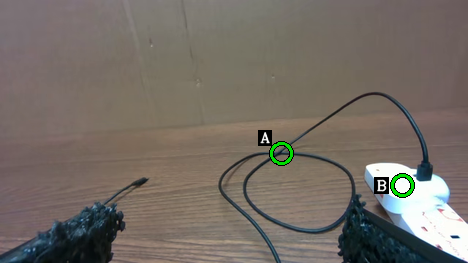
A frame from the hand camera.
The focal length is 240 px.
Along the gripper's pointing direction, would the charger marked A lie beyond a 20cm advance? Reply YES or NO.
YES
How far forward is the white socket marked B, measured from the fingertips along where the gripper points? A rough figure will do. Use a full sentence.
Moving straight along its axis, the tool tip reaches the level of the white socket marked B after 16cm.
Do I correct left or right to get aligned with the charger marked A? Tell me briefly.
The charger marked A lies to the gripper's right.
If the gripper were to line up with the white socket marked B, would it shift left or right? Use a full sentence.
From the hand's current position, the white socket marked B is to the right.
